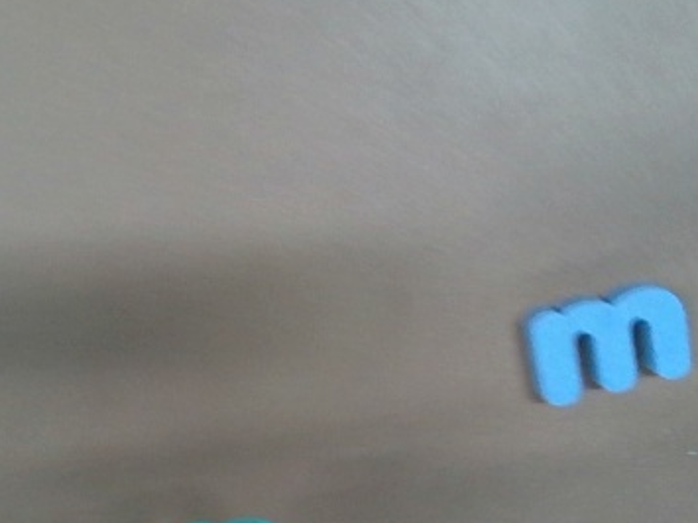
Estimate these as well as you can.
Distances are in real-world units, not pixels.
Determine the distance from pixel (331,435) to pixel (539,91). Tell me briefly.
Around 0.096 metres, point to point.
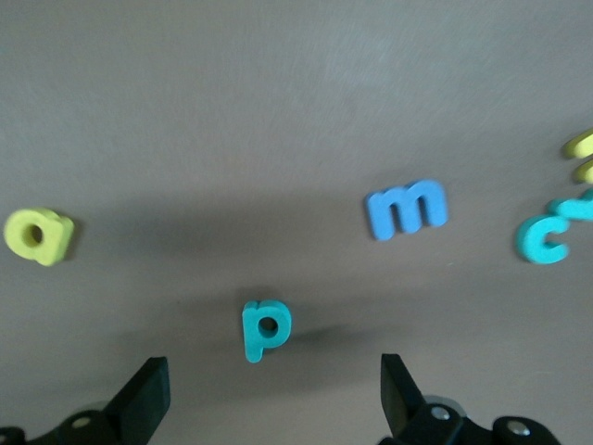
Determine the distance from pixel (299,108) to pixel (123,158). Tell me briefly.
Around 0.087 metres, point to point.
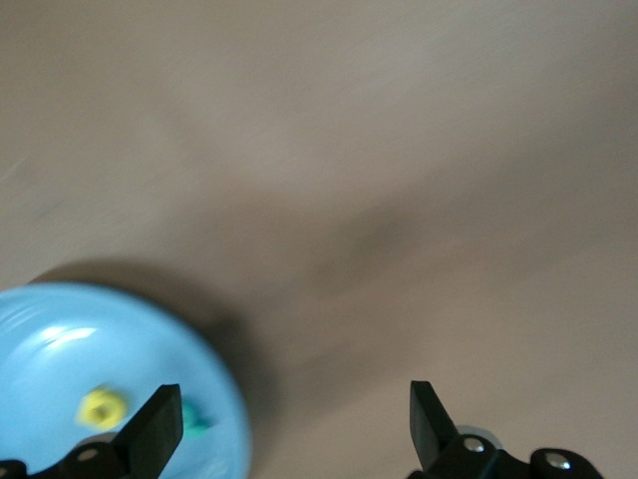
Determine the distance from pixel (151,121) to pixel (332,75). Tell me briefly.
Around 0.100 metres, point to point.
